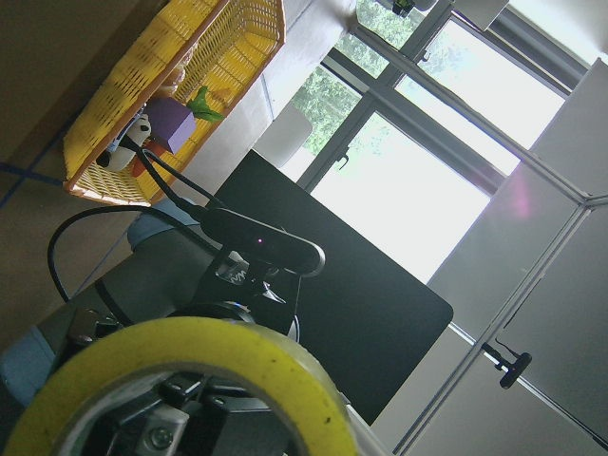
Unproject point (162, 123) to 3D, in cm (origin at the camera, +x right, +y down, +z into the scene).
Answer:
(-20.8, -15.7, 64.9)

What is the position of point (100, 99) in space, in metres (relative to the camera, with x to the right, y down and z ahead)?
(-0.251, -0.162, 0.543)

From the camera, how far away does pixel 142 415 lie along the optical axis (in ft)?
0.557

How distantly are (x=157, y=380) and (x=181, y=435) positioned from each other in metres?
0.029

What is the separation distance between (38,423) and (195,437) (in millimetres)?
67

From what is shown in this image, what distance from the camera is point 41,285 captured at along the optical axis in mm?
786

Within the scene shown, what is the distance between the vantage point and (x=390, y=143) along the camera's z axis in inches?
109.70

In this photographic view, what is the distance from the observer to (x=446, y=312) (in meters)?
2.347

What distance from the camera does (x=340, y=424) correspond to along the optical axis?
0.467ft

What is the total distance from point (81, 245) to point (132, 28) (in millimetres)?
440

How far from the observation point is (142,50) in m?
0.546

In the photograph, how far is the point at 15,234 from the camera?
2.010ft

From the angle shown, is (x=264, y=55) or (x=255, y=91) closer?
(x=264, y=55)

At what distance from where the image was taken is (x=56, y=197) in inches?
25.18

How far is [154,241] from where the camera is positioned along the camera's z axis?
1.390ft

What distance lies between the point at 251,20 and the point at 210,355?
0.726m

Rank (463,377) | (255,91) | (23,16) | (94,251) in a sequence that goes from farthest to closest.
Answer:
(463,377) → (255,91) → (94,251) → (23,16)

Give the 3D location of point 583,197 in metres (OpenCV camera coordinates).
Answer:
(0.836, -0.100, 1.320)

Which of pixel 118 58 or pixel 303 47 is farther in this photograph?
pixel 303 47

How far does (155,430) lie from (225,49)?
72.4 cm

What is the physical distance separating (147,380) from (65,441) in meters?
0.032

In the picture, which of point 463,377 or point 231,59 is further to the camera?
point 463,377

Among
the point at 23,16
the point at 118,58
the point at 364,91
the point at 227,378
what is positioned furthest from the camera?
the point at 364,91
